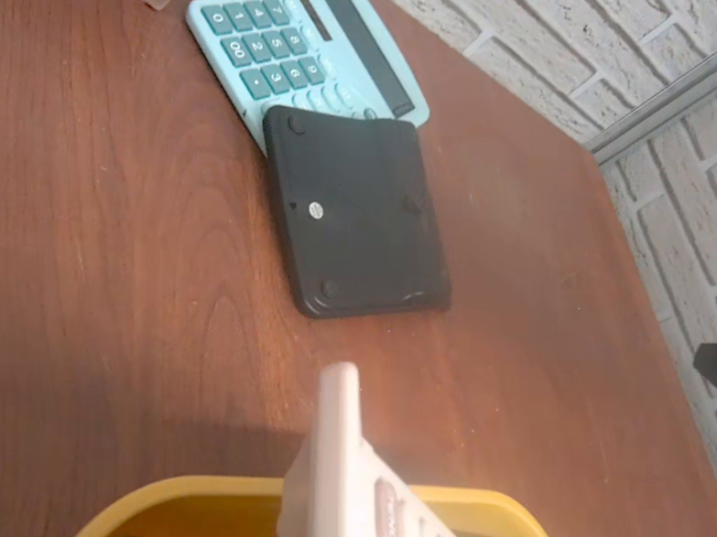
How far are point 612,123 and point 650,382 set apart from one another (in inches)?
15.00

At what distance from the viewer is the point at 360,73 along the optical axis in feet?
1.415

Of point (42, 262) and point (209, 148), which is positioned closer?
point (42, 262)

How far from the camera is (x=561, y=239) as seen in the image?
62.8cm

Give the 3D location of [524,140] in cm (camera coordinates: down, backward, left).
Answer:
(-12.5, -67.5, -17.5)

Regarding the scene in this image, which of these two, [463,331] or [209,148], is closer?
[209,148]

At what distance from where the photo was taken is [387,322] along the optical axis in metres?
0.381

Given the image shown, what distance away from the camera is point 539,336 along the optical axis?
1.673 feet

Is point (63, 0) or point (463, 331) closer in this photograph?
point (63, 0)

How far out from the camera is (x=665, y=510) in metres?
0.536

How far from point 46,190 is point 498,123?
0.485 m

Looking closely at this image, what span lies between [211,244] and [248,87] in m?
0.105

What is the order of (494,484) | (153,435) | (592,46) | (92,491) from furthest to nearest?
1. (592,46)
2. (494,484)
3. (153,435)
4. (92,491)

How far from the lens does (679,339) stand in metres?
0.756

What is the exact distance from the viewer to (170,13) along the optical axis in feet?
1.191

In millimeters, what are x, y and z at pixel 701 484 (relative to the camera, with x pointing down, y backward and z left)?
(205, -617, -343)

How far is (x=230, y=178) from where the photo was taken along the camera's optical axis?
338 mm

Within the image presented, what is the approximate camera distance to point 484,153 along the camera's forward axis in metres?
0.586

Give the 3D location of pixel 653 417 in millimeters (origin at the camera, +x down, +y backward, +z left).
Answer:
(138, -601, -286)

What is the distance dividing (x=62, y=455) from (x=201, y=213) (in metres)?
0.134

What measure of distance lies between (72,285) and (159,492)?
0.115m

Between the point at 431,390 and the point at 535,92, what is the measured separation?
532mm

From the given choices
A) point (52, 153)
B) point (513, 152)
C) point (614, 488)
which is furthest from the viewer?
point (513, 152)
